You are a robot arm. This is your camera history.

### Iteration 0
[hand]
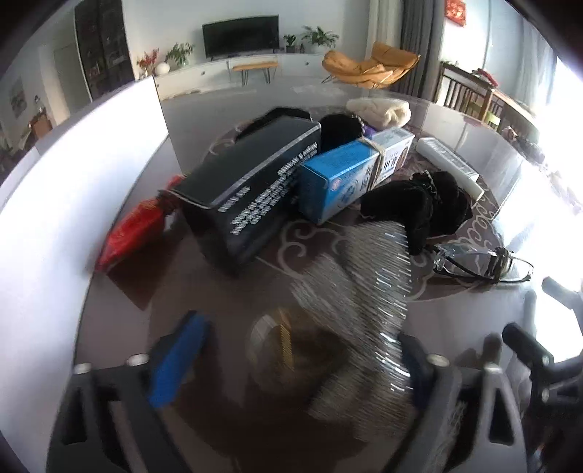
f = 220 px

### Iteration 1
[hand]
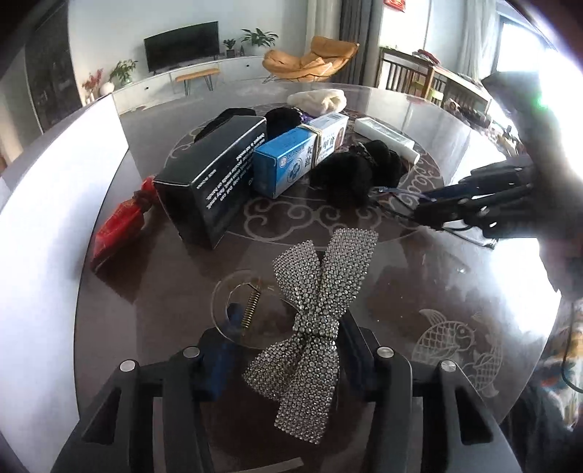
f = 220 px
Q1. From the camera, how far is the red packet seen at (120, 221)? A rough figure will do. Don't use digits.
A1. thirteen centimetres

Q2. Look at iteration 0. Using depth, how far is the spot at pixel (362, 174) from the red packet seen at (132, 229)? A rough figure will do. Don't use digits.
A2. fifteen centimetres

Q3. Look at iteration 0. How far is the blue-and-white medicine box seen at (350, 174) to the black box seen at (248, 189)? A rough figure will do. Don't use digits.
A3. six centimetres

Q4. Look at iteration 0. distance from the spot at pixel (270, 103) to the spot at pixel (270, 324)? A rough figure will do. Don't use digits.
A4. thirty-three centimetres

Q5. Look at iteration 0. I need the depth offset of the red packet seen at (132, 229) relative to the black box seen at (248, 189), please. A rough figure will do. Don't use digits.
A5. two centimetres

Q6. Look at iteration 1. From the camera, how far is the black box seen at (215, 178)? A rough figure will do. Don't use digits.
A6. twelve centimetres

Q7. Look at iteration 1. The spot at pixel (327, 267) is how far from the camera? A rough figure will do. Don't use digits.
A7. ten centimetres

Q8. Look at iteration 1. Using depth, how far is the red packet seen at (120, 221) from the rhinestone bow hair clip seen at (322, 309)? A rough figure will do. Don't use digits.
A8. fifteen centimetres

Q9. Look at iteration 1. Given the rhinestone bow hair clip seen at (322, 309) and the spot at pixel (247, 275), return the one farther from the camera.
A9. the spot at pixel (247, 275)

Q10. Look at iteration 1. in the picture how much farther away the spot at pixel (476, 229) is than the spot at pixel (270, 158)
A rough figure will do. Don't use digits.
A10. three centimetres

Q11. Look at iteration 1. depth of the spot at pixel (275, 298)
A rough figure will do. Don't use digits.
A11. thirteen centimetres

